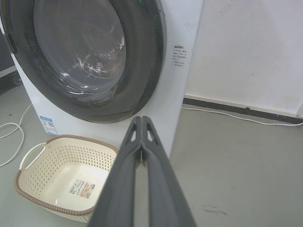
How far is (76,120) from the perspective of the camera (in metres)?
0.606

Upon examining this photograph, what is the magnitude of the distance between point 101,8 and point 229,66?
73.4 cm

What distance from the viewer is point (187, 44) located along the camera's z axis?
1.129ft

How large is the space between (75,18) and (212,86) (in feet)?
2.603

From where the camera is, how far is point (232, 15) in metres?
0.731

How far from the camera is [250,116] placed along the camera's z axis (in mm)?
981

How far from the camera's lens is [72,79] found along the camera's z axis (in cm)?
51.5

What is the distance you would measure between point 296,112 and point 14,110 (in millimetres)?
1718

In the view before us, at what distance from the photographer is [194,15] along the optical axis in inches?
12.23

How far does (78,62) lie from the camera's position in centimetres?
48.8

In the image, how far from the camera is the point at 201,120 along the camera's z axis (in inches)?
36.76

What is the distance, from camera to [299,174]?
0.688 meters

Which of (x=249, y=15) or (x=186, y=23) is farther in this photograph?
(x=249, y=15)

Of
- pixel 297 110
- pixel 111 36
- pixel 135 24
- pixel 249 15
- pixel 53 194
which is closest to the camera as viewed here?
pixel 135 24

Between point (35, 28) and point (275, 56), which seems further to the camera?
point (275, 56)

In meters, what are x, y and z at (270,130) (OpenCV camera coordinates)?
(0.659, 0.097, 0.899)

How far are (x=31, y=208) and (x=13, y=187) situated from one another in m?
0.129

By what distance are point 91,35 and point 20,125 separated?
73.4 cm

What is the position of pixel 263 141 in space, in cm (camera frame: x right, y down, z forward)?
(57.5, 14.7, 83.1)

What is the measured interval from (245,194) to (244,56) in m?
0.645

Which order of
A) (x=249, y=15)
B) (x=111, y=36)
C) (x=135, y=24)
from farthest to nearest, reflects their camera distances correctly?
1. (x=249, y=15)
2. (x=111, y=36)
3. (x=135, y=24)

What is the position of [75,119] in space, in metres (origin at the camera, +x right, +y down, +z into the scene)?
(-0.311, 0.024, 0.601)
